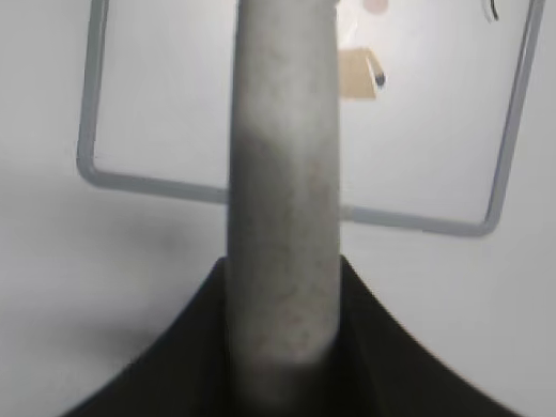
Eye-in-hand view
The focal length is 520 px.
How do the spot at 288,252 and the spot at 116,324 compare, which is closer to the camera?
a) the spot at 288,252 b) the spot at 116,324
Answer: a
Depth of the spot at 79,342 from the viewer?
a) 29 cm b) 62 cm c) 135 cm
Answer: a
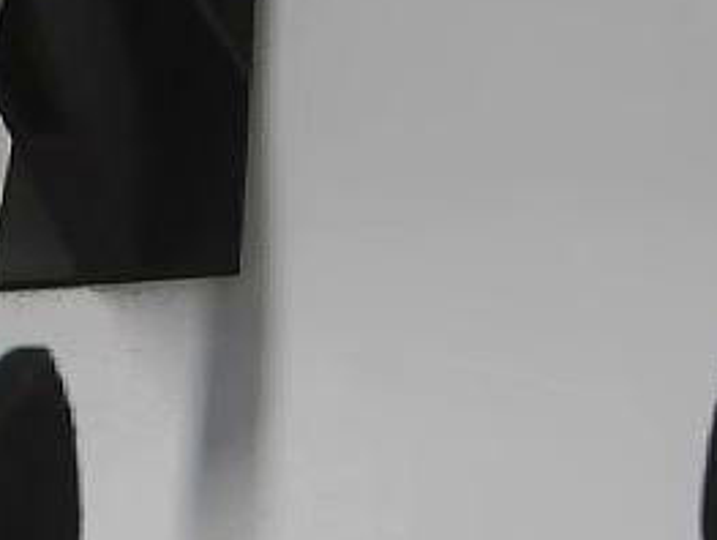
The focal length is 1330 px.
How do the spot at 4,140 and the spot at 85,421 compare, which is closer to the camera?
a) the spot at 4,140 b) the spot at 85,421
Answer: b
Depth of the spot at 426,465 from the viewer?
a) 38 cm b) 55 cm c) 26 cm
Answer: a
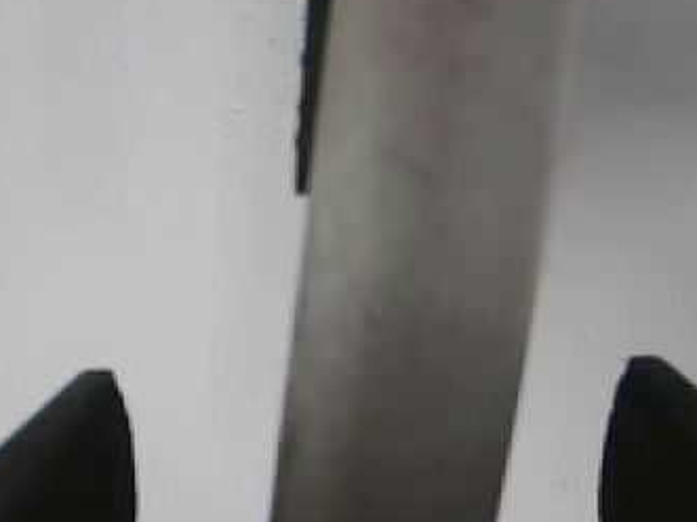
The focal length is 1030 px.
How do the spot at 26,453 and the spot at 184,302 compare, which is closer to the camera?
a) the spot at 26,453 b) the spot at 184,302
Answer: a
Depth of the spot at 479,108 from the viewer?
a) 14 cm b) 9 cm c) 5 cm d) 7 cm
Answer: d
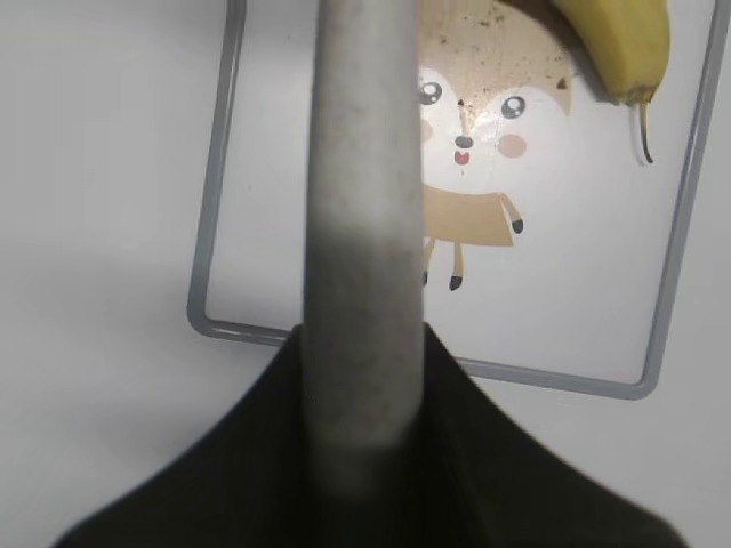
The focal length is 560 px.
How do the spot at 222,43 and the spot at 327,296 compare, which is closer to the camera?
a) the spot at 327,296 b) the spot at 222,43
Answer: a
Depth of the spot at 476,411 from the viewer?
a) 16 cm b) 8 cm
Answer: b
